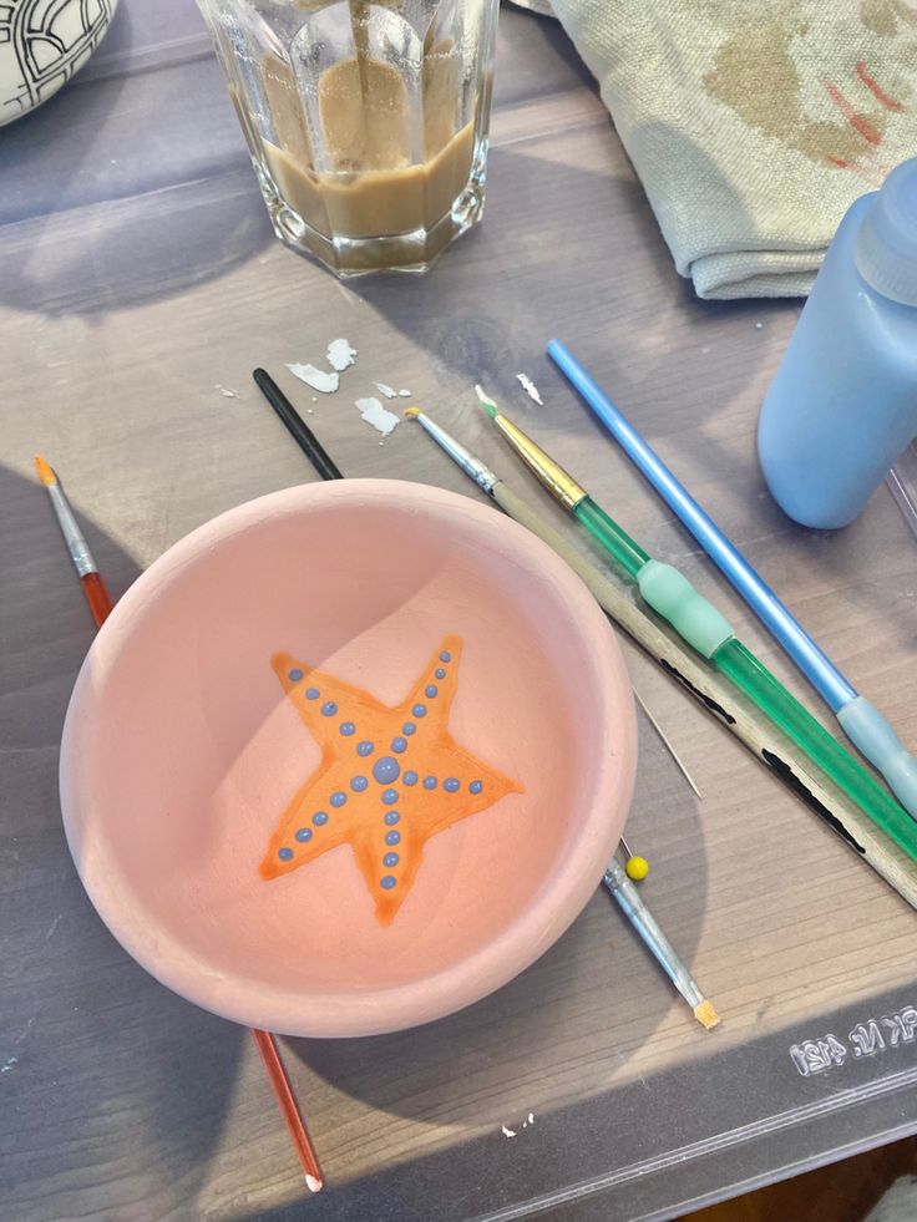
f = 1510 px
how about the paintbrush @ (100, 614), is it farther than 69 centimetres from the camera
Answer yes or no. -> No.
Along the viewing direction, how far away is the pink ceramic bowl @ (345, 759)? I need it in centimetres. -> Around 34.5 centimetres.
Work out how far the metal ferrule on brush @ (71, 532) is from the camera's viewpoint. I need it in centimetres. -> Around 36.8 centimetres.
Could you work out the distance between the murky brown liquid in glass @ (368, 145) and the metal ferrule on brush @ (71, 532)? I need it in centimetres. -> Around 12.2 centimetres.
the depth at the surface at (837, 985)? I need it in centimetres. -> Around 33.0 centimetres.
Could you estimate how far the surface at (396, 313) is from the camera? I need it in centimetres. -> Around 40.4 centimetres.
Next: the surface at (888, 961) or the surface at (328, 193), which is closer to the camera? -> The surface at (888, 961).
